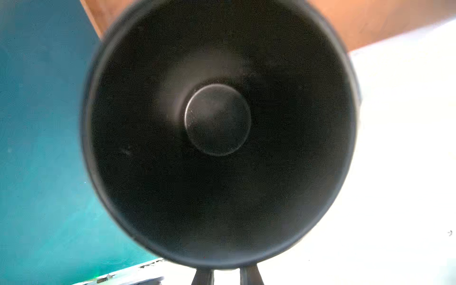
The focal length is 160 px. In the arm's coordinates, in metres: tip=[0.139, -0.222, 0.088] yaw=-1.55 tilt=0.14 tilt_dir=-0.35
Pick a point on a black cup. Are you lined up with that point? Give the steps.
Black cup: at (220, 108)
Spot straight below the gripper: (219, 180)
Error right in the picture ≈ 0.001 m
Error up in the picture ≈ 0.071 m
Picture right, in the arm's axes = (cos(yaw), sin(yaw)) = (cos(-1.55), sin(-1.55)) = (0.021, -1.000)
Picture up, in the arm's axes = (-sin(yaw), cos(yaw)) = (1.000, 0.021)
Move = error right × picture right + error up × picture up = 0.001 × (0.021, -1.000) + 0.071 × (1.000, 0.021) = (0.071, 0.000) m
Goal = tip + move = (0.139, -0.222) + (0.071, 0.000) = (0.210, -0.222) m
Distance to move = √(0.071² + 0.000²) = 0.071 m
Lined up (within 0.02 m)? 0.071 ≥ 0.02, so no
